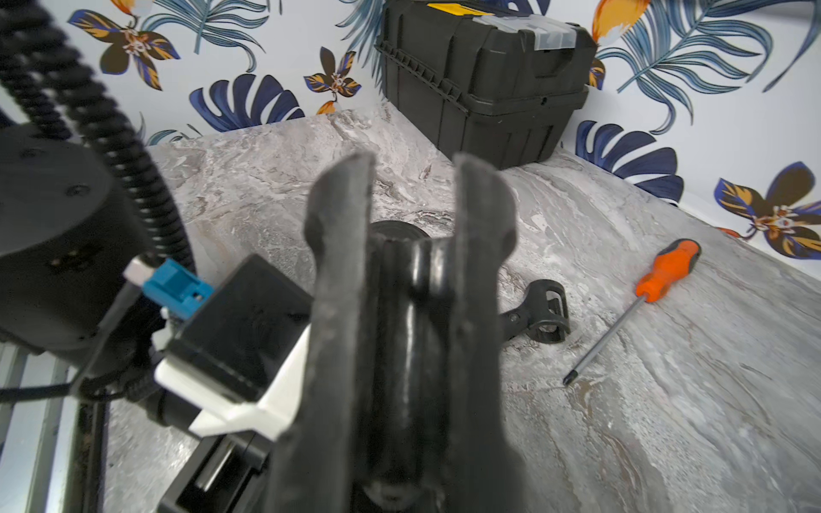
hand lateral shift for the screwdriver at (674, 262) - 31cm right
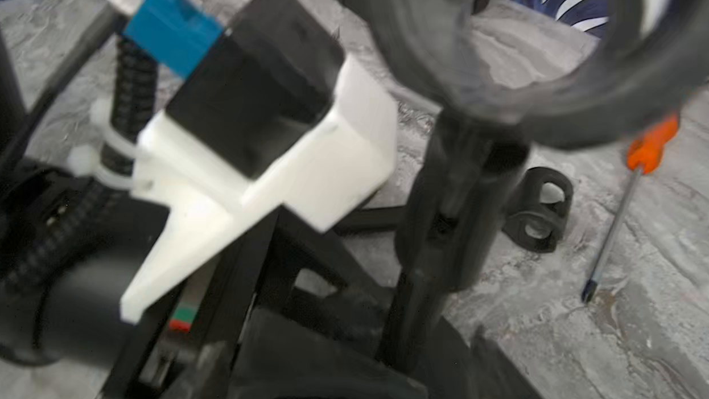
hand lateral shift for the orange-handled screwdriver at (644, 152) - 25cm right
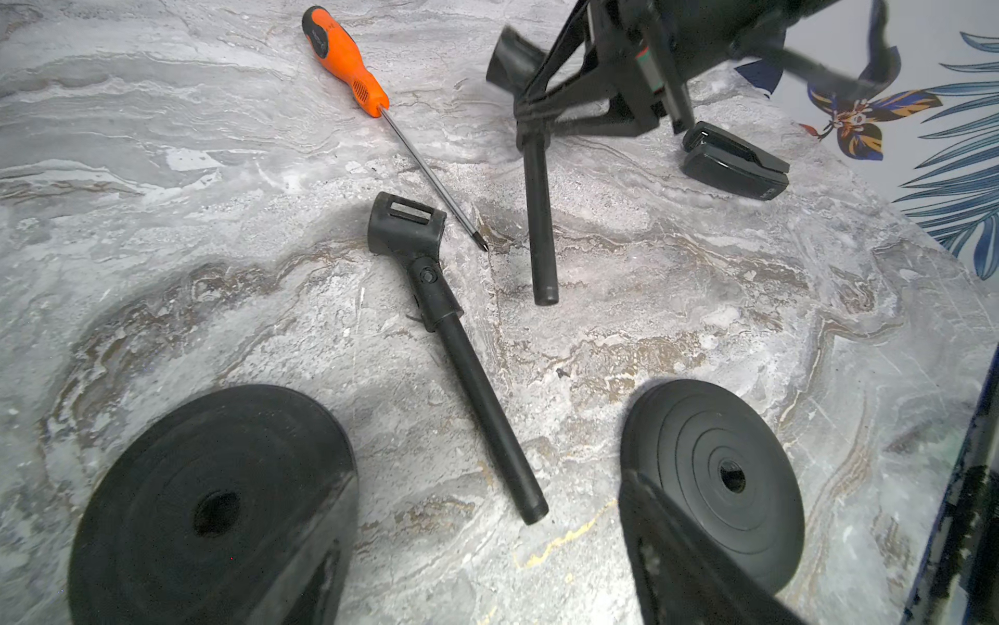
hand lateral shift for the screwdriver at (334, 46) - 13cm left
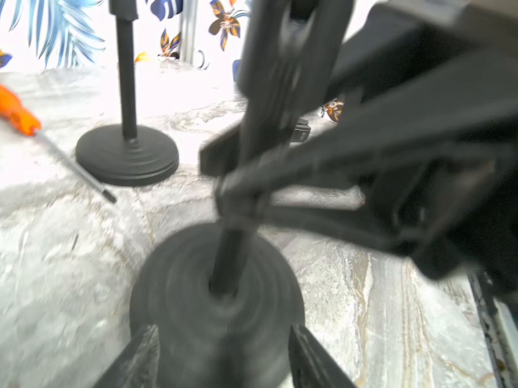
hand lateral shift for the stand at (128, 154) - 10cm left
